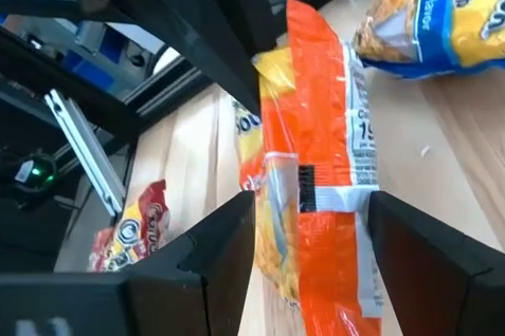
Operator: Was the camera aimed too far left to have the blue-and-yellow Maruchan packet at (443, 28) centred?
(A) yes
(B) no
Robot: A
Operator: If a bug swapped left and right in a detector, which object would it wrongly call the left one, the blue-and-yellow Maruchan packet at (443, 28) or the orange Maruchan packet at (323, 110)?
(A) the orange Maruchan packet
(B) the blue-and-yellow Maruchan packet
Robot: B
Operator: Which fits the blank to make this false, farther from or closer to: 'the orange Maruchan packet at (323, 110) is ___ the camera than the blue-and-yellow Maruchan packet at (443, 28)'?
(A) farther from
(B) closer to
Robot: A
